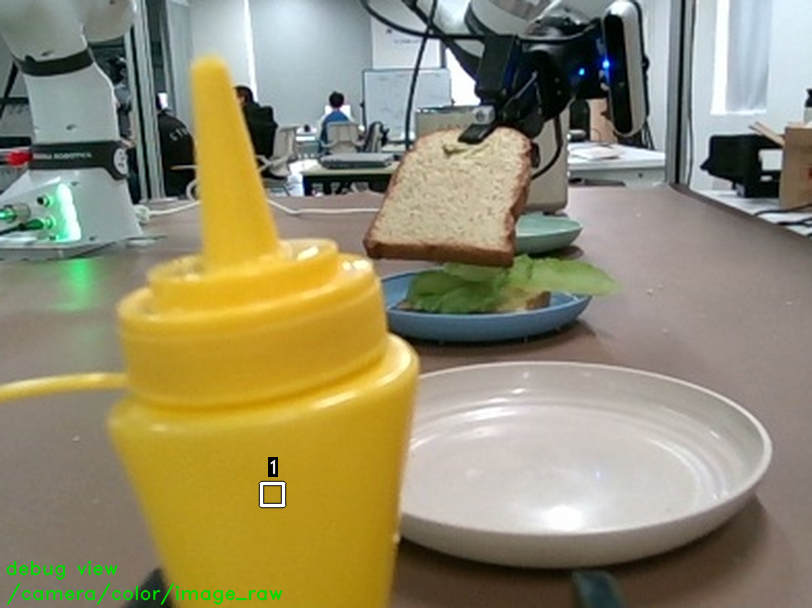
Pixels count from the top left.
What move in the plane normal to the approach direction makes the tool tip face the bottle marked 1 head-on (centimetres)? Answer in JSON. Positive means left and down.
{"left_cm": 1.1, "down_cm": -4.4}
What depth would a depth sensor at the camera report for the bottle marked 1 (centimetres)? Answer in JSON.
{"value_cm": 9.9}
